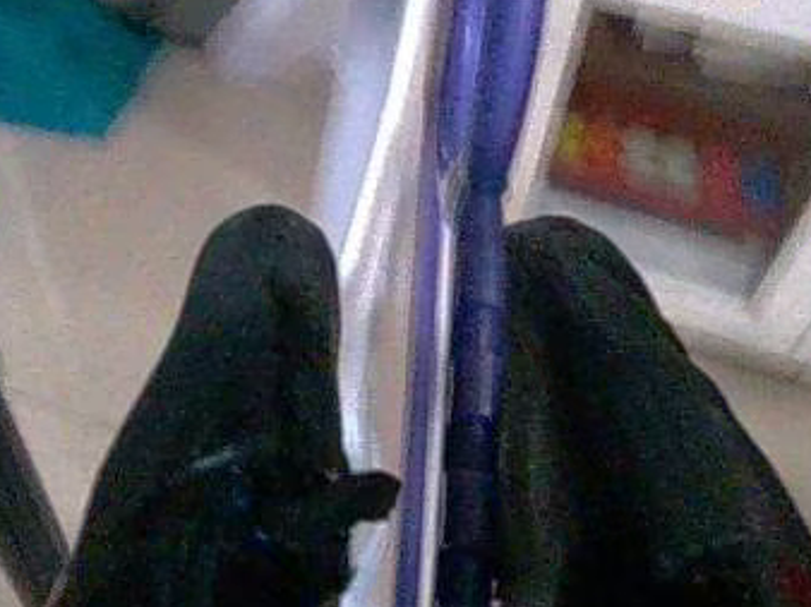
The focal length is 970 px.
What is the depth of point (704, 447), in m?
0.063
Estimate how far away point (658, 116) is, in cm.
83.6
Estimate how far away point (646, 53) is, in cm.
77.7
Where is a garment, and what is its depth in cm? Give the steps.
Position in the image: (677, 577)
Opposite edges: (501, 603), (771, 472)
Span in pixels = sqrt((771 - 501)**2 + (603 - 472)**2) = 300 px
Physical span ~ 2.0 cm
Distance from the camera = focal length * physical span / span in pixels = 970 * 2.0 / 300 = 6.5 cm
